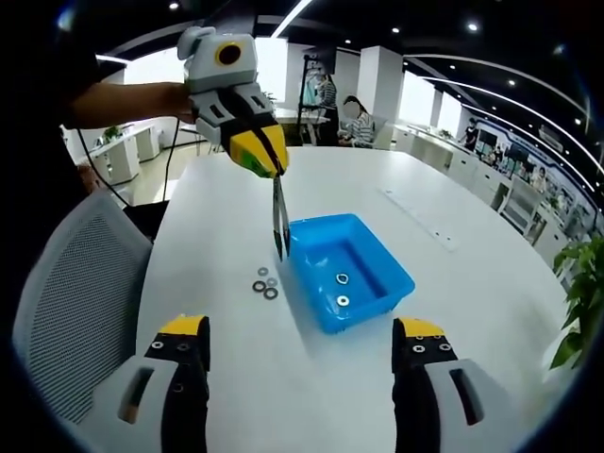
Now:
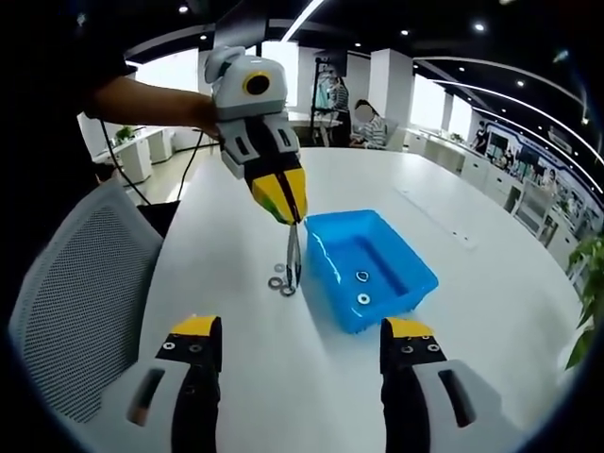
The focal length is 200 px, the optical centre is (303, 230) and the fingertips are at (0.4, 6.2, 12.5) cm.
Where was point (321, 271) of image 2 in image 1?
[302, 274]
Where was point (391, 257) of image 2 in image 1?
[370, 259]
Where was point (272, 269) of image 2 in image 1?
[256, 273]
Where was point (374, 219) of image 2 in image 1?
[354, 223]
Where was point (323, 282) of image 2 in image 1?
[304, 285]
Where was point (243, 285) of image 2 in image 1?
[229, 289]
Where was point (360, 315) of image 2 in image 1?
[339, 317]
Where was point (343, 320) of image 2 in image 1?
[323, 322]
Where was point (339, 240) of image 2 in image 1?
[321, 243]
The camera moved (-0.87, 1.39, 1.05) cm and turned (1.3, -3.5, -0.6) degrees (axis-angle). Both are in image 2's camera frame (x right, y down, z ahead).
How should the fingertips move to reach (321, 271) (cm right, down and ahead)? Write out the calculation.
In image 1: (302, 274)
Lens distortion: small
With the camera's turn undone = (302, 274) rotated by (-1.3, 3.5, 0.6) degrees = (314, 279)
Shift in y = 279 - 271 = 8 px, too small to triangulate
Depth ≈ 25.2 cm
Right of the camera = (x - centre x) · depth / focal length = (321 - 303) · 25.2 / 200 = 2.3 cm
Down from the camera = (y - centre y) · depth / focal length = (271 - 230) · 25.2 / 200 = 5.2 cm
Offset = (right, down, depth) - fingertips = (2.3, 5.2, 25.2) - (0.4, 6.2, 12.5) = (1.9, -1.0, 12.7) cm
Is that point where the fingertips would close? no
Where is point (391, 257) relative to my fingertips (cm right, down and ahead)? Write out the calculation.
In image 1: (370, 259)
Lens distortion: small
With the camera's turn undone = (370, 259) rotated by (-1.3, 3.5, 0.6) degrees = (384, 265)
Shift in y = 265 - 257 = 8 px, too small to triangulate
Depth ≈ 27.4 cm
Right of the camera ≈ 13.0 cm
Down from the camera ≈ 4.0 cm
Offset = (right, down, depth) - fingertips = (13.0, 4.0, 27.4) - (0.4, 6.2, 12.5) = (12.6, -2.2, 14.9) cm
Is that point where the fingertips would close? no
